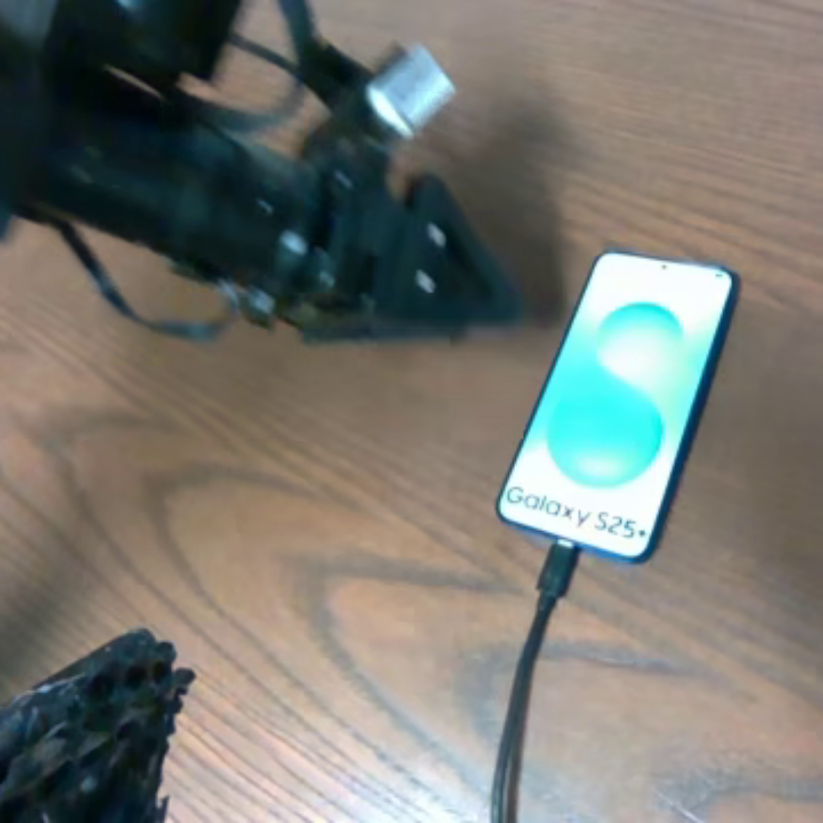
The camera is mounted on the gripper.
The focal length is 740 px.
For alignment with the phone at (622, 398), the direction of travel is right.
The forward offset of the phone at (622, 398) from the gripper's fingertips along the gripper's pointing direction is 0.253 m.
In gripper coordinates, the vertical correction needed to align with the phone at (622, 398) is 0.072 m down.
